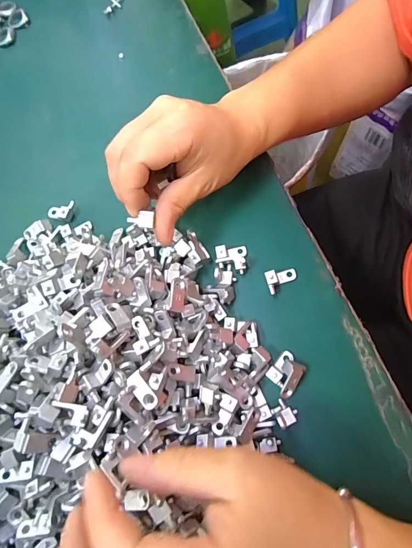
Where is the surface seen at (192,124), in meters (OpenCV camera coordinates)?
(-0.007, -0.091, 0.215)

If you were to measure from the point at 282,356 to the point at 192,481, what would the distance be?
4.46 inches

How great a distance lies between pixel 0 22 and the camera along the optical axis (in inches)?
15.55

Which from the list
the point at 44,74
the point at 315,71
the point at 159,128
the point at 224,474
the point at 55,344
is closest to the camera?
the point at 224,474

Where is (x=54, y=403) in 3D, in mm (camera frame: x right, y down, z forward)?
(-84, 72, 218)

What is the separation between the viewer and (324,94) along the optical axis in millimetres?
273

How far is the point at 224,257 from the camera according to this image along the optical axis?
27.6cm

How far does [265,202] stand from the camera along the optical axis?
295mm

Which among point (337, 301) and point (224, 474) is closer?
point (224, 474)

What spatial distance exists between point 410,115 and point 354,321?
0.860ft

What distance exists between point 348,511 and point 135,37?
431 millimetres

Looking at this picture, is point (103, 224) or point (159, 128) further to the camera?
point (103, 224)

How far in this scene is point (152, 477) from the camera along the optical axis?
0.173m

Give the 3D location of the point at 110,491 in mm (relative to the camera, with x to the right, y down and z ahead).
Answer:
(-38, 89, 158)

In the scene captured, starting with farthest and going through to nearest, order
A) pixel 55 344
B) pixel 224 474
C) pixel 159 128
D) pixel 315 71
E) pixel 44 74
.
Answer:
pixel 44 74, pixel 315 71, pixel 55 344, pixel 159 128, pixel 224 474

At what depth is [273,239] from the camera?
11.20 inches

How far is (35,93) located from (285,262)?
0.299 m

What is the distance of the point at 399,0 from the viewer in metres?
0.247

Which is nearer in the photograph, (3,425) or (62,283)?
(3,425)

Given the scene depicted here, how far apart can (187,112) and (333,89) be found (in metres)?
0.136

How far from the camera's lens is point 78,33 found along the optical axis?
0.376 metres

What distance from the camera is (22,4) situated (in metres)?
0.398

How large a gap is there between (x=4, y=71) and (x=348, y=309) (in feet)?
1.344
